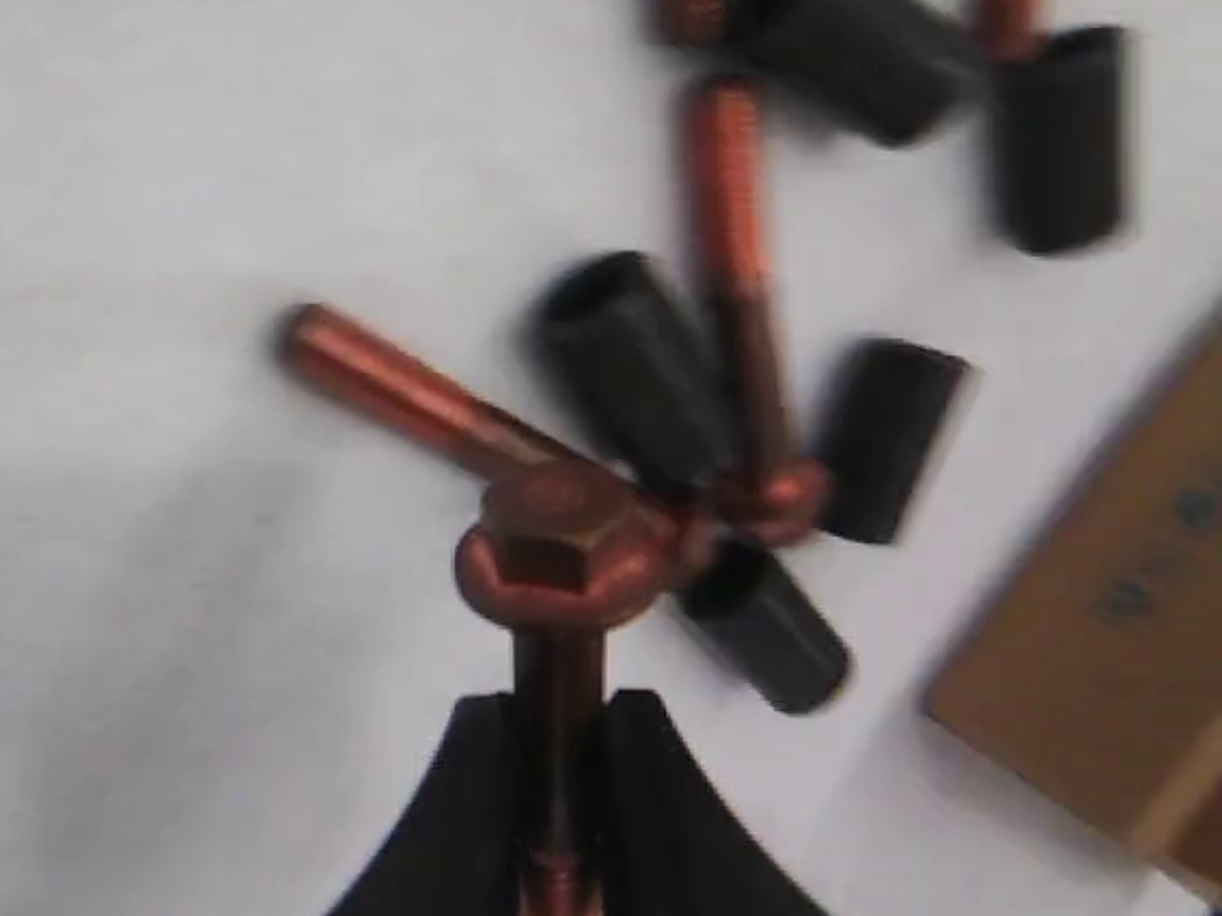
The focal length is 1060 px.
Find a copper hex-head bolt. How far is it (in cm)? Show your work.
Location: (779, 492)
Edge pixels: (733, 78), (779, 544)
Size in the image = √((779 - 733)² + (544 - 78)²) = 468 px
Physical size ≈ 7.3 cm
Distance from the camera = focal length × physical size / size in the image = 1060 × 7.3 / 468 = 16.5 cm
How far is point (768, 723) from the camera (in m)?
0.21
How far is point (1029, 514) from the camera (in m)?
0.22
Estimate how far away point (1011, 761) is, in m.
0.21
